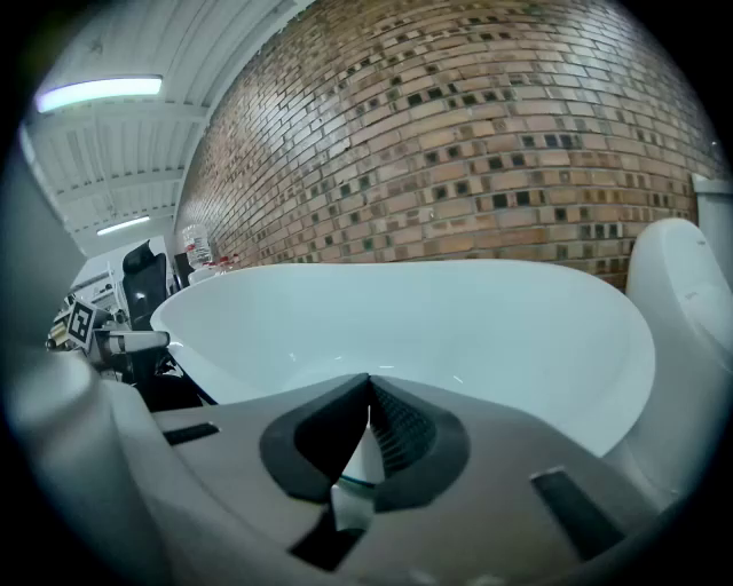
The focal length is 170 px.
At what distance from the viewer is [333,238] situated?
2.473 ft

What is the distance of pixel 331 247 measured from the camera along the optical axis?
77.6 centimetres

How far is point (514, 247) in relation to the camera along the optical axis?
0.445 m

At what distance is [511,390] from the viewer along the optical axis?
0.366 metres

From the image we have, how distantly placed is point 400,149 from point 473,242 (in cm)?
40.3

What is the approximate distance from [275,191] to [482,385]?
50.01 inches

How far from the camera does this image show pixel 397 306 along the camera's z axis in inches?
24.04

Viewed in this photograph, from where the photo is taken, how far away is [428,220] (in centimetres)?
54.6

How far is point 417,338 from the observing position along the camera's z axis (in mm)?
588

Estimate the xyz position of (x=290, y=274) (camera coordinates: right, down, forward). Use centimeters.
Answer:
(-38.6, -6.8, 81.6)

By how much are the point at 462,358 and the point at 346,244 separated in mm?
620

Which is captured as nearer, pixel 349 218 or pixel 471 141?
pixel 471 141

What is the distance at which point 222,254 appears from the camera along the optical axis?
1461 mm

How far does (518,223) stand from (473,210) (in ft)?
0.488

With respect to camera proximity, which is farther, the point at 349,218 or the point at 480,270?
the point at 349,218

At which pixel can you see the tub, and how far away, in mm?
[458,333], 503 mm

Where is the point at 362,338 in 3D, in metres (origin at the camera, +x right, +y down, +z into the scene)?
(-0.024, 0.209, 0.700)
